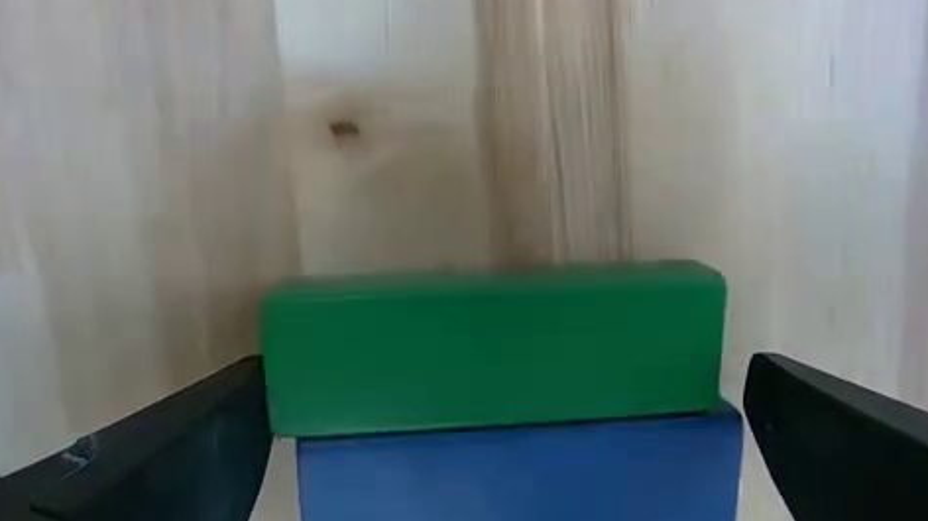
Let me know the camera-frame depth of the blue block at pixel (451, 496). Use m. approximately 0.105 metres
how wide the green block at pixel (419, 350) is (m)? approximately 0.024 metres
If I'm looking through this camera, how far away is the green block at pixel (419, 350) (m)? approximately 0.100 metres
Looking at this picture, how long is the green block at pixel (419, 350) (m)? approximately 0.072 metres
